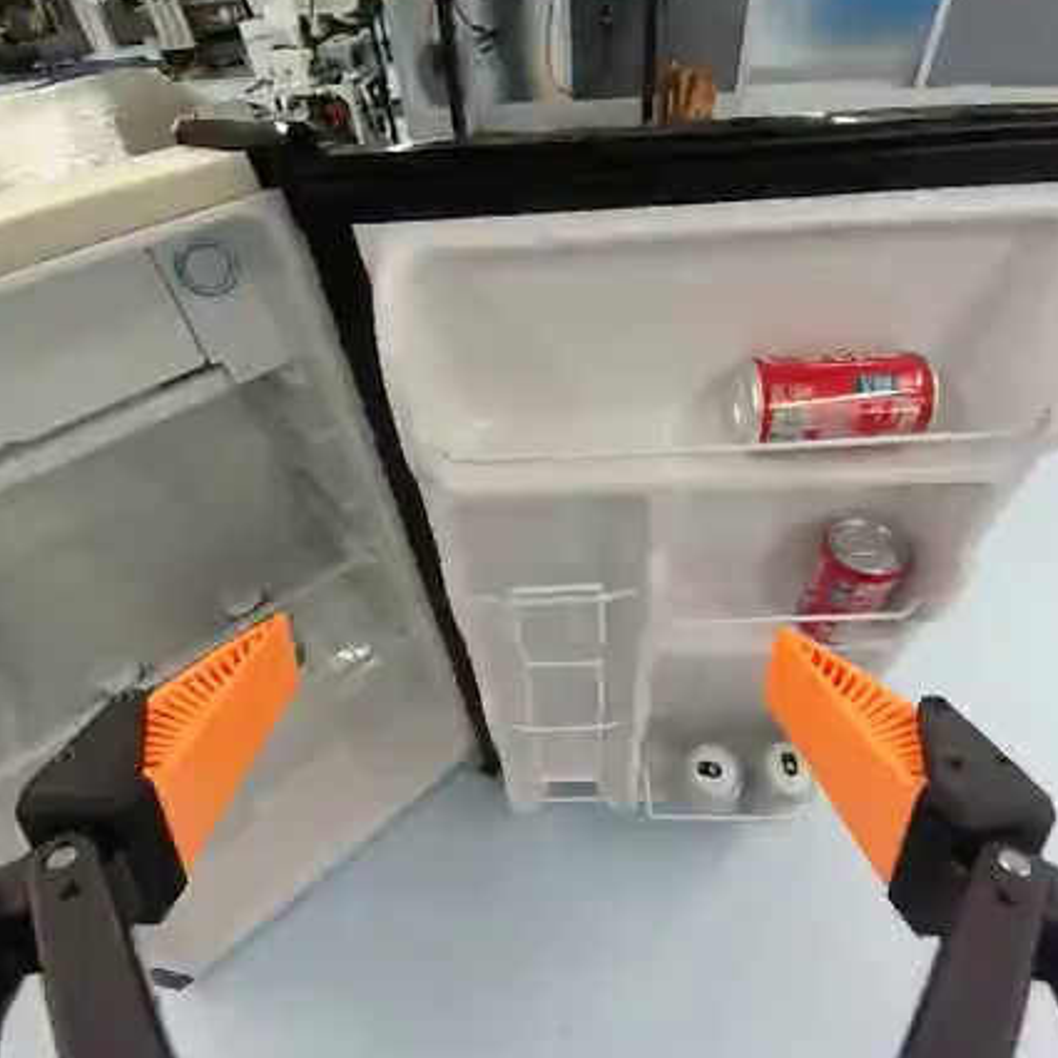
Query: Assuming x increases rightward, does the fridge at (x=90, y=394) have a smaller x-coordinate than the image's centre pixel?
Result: yes
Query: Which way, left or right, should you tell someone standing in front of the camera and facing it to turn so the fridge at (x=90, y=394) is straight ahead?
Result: right
